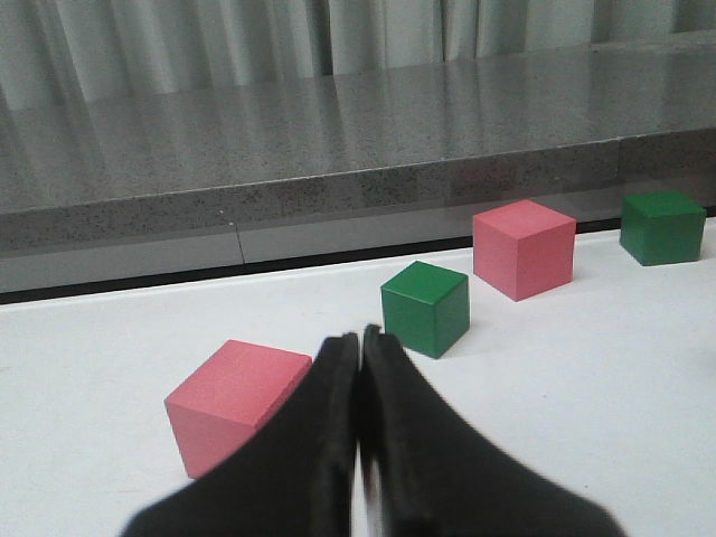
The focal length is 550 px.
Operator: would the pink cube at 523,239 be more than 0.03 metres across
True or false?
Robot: true
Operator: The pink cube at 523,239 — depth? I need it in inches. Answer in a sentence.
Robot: The camera is separated from the pink cube at 523,239 by 17.3 inches.
